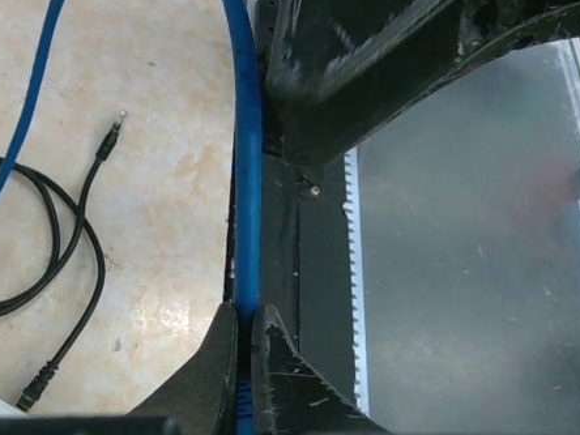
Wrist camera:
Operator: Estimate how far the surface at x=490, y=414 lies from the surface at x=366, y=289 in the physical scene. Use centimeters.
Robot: about 16.5 centimeters
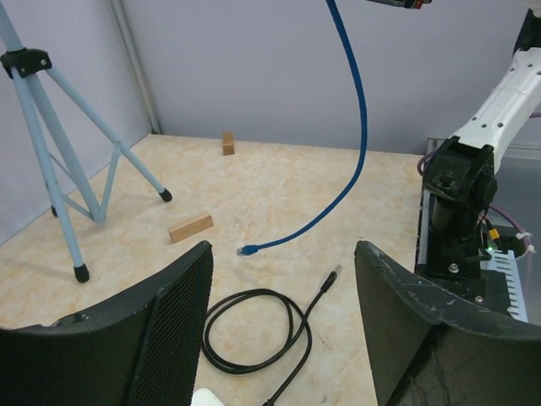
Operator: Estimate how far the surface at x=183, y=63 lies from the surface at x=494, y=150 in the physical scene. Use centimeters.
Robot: about 72.8 centimeters
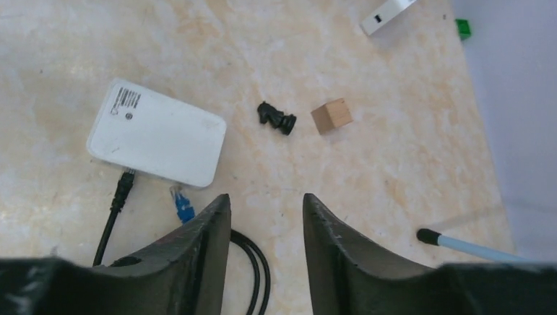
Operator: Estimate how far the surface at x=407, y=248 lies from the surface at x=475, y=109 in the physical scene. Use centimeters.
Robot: about 30.2 centimeters
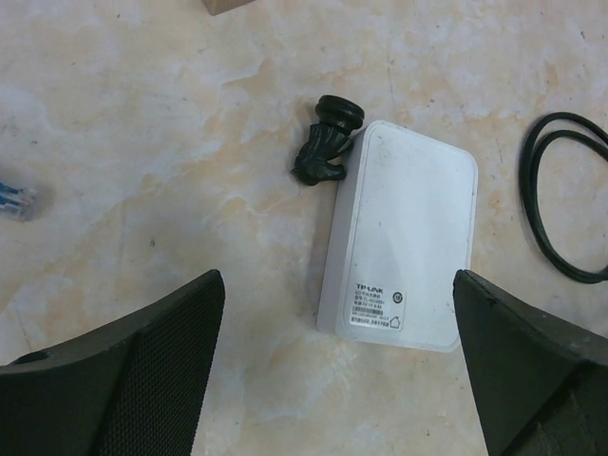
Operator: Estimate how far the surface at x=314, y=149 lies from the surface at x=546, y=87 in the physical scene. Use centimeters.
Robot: about 19.1 centimeters
